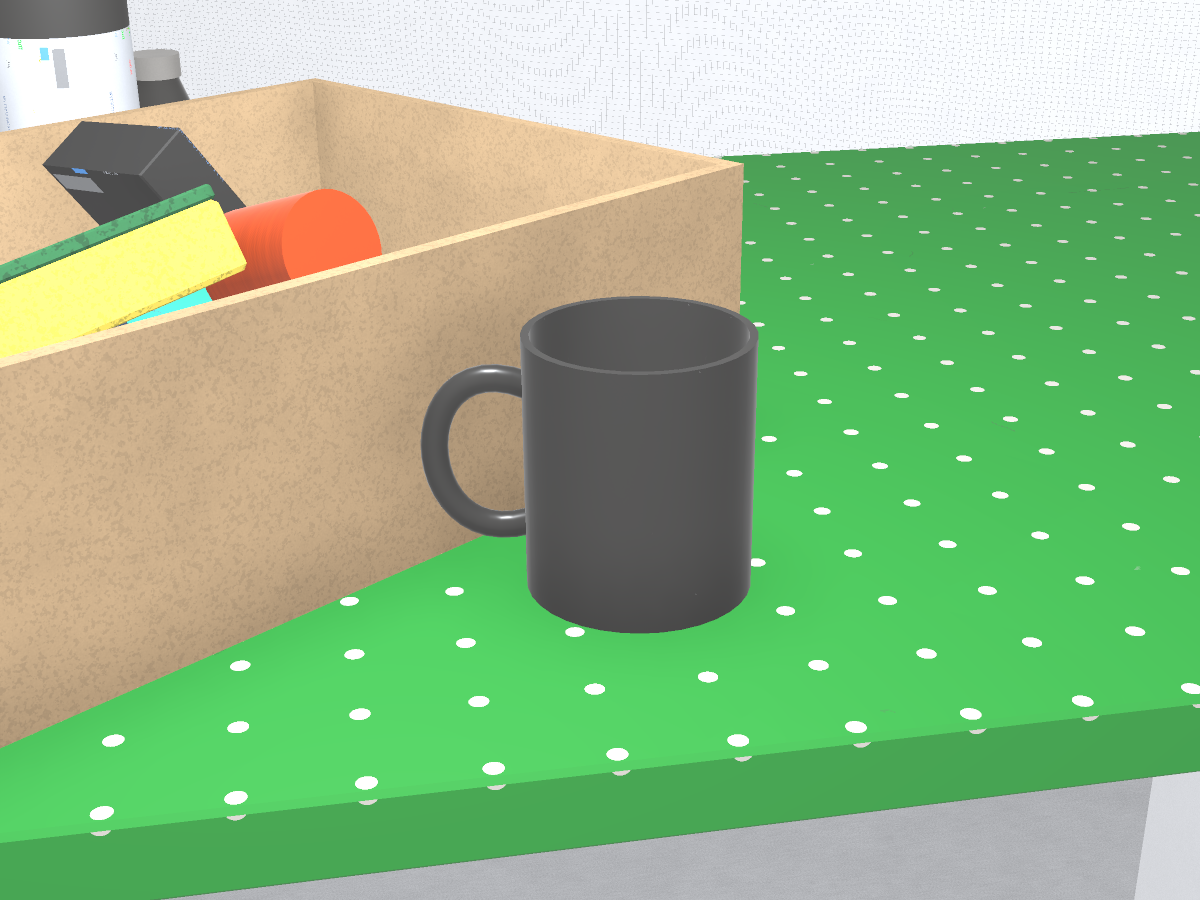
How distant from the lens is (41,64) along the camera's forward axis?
0.82 m

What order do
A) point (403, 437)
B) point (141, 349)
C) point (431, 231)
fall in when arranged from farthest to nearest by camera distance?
1. point (431, 231)
2. point (403, 437)
3. point (141, 349)

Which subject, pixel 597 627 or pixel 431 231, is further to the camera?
pixel 431 231

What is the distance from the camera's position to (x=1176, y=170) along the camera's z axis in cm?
117.0

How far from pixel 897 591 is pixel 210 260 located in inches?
11.20

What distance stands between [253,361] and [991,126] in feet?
11.33

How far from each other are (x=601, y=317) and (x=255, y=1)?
4.07m

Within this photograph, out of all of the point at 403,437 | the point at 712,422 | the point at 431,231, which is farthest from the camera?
the point at 431,231

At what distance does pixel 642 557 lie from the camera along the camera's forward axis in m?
0.55

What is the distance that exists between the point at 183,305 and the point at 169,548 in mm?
214

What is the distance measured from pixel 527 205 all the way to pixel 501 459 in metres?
0.19

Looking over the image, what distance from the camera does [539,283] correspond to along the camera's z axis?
2.021 feet

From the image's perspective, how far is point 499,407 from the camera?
61.9cm

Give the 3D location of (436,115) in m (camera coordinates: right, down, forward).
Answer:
(-0.082, -0.167, 0.806)

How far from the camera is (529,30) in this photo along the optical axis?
4.10 metres

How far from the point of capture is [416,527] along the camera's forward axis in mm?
604

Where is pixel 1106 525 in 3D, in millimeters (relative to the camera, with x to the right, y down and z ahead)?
(200, 30, 635)

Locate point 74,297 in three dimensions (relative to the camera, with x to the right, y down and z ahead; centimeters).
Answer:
(-18.9, -5.5, 58.0)

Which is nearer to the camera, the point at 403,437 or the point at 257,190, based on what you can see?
the point at 403,437

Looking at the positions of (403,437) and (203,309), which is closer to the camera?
(203,309)

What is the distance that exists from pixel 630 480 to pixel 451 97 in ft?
12.66

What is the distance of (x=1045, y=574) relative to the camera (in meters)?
0.60

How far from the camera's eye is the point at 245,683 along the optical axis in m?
0.53
